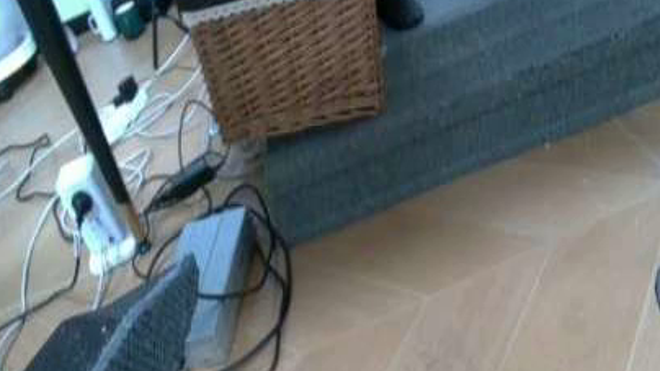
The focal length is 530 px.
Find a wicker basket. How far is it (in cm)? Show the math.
Pixel: (293, 54)
Edge pixels: (206, 78), (380, 41)
Apparent span = √((380 - 206)² + (78 - 41)²) = 178 px
Actual span ≈ 28.8 cm
Depth = focal length · actual span / apparent span = 530 · 28.8 / 178 = 85.8 cm
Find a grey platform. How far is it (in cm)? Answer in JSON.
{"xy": [517, 62], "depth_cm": 90.0}
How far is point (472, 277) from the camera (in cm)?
78.3
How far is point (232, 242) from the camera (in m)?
0.920
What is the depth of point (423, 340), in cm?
73.6
